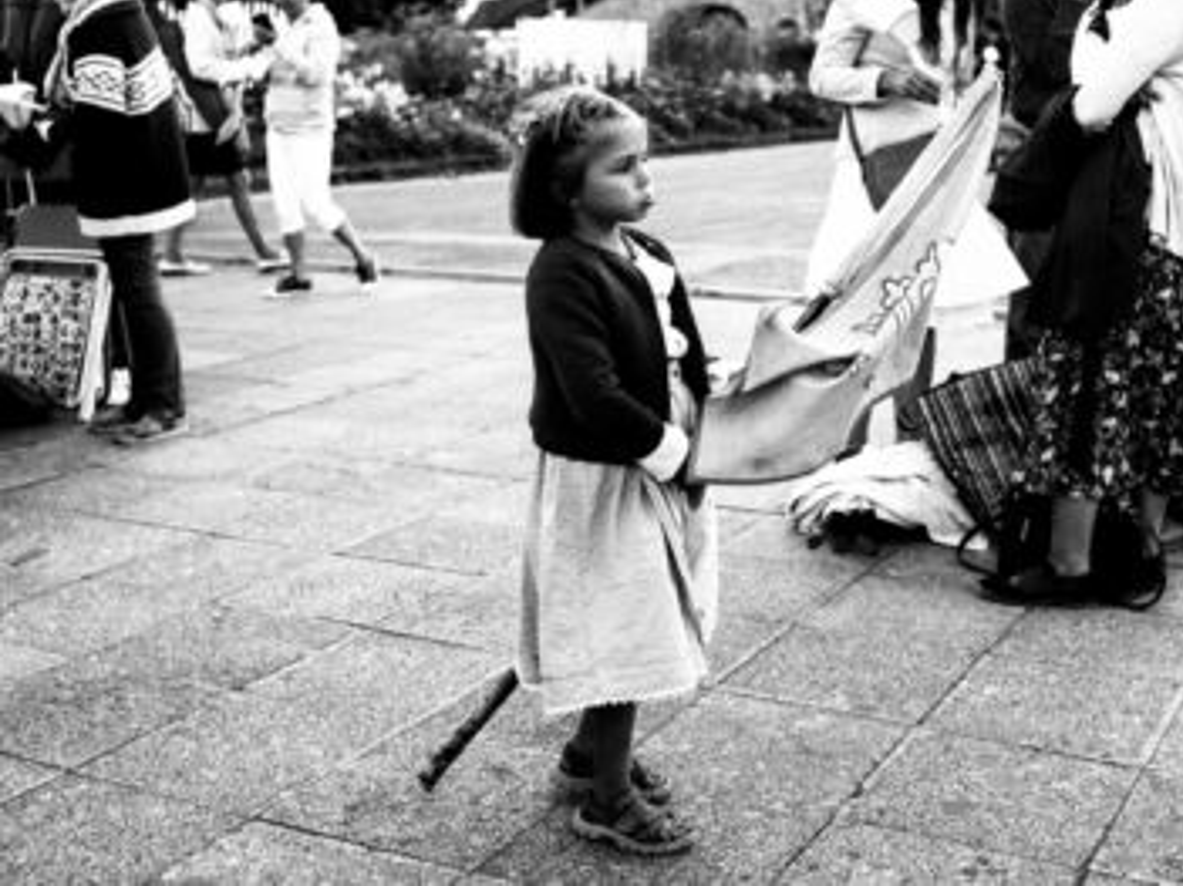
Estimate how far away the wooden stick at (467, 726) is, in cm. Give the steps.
Edge pixels: (516, 671), (419, 786)
Actual span: about 28.7 cm
Apparent span = sqrt((516 - 419)^2 + (786 - 671)^2) = 150 px
Focal length: about 1680 px
Distance = focal length * actual span / apparent span = 1680 * 28.7 / 150 = 321.4 cm
